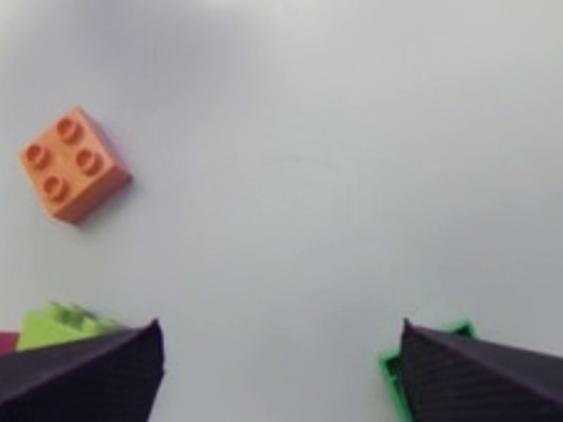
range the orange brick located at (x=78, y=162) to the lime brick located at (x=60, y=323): 60 mm
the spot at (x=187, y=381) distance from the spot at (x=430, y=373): 124 mm
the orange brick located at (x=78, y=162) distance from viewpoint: 199 mm
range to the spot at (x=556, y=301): 187 mm
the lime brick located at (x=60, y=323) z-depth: 178 mm
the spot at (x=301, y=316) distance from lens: 199 mm
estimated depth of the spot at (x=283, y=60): 219 mm
